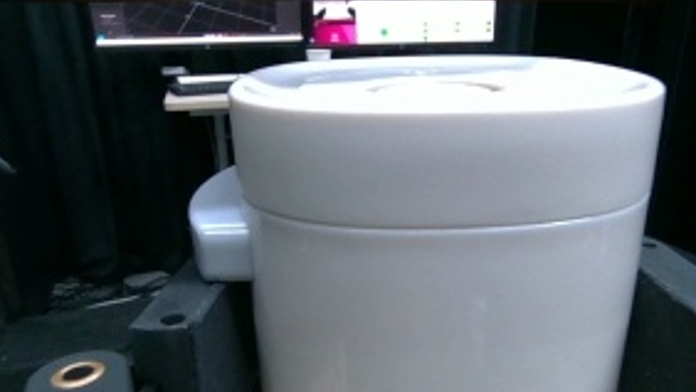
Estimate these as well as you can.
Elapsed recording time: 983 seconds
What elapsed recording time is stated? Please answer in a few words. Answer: 983 seconds
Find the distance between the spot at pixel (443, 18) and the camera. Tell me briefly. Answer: Looks like 5.6 ft.
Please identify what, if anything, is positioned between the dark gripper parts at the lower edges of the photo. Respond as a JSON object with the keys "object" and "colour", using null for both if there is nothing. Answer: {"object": "lidded container", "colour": "white"}
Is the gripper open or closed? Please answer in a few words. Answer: Open, at least partly.
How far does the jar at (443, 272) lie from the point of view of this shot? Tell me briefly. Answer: 0.2 ft from the camera.
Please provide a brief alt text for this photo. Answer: Glossy white container before a desk and screens
